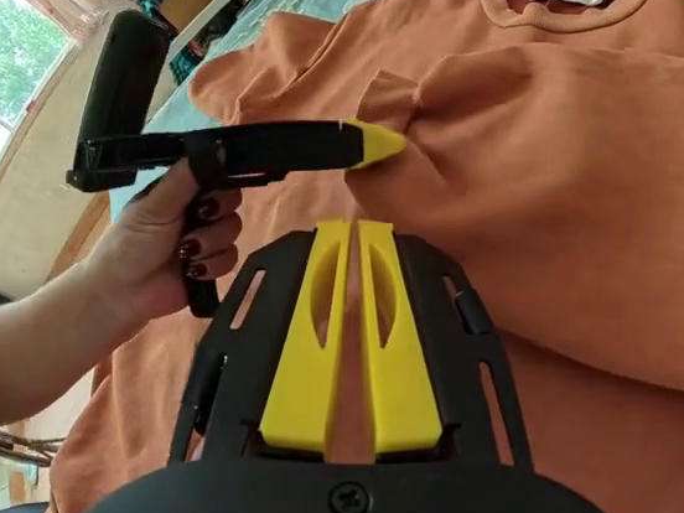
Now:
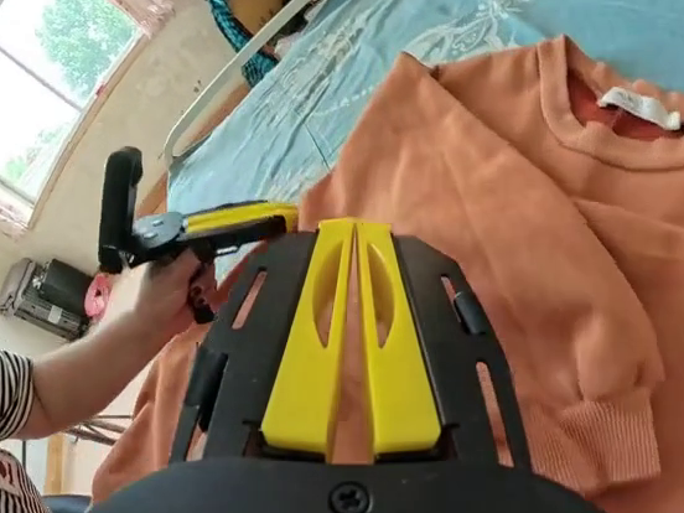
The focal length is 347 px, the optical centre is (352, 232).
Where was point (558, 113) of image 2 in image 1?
[497, 9]
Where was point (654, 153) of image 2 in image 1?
[584, 18]
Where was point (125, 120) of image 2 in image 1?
[56, 133]
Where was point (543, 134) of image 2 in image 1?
[486, 27]
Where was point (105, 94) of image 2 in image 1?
[36, 110]
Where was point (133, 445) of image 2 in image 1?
[90, 421]
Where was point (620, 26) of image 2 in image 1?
out of view
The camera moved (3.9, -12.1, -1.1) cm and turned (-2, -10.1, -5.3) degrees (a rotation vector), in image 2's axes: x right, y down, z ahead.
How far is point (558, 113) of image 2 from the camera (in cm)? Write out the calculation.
Match in image 1: (497, 9)
Lens distortion: too large to triangulate
Depth ≈ 27.5 cm
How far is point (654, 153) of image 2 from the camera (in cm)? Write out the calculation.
Match in image 1: (584, 18)
Lens distortion: too large to triangulate
Depth ≈ 20.1 cm
